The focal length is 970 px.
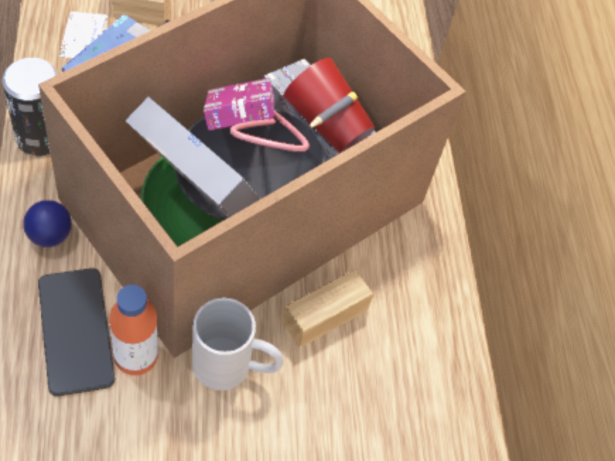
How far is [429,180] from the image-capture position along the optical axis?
1.203m

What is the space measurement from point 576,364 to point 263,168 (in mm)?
469

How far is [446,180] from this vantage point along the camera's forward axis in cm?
127.3

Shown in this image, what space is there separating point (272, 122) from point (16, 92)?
0.999ft

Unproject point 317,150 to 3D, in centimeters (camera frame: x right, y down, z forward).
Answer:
(1.2, -9.6, 116.4)

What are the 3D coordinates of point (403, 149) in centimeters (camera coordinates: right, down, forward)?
(10.5, -8.9, 107.4)

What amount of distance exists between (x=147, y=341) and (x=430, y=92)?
417 mm

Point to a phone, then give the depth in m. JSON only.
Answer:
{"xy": [75, 333], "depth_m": 1.091}

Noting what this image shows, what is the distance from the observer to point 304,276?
3.850 feet

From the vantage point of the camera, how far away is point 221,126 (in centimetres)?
111.6

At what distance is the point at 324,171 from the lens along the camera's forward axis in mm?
987

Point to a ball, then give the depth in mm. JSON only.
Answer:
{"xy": [47, 224], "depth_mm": 1111}

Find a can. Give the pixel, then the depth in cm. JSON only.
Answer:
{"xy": [27, 103], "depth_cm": 112.6}

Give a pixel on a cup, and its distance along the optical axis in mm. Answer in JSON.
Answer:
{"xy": [323, 96], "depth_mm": 1125}

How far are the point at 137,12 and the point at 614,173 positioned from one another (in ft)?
2.188

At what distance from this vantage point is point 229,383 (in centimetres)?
107.5

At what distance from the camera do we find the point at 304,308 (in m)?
1.102

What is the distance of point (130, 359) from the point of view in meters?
1.047
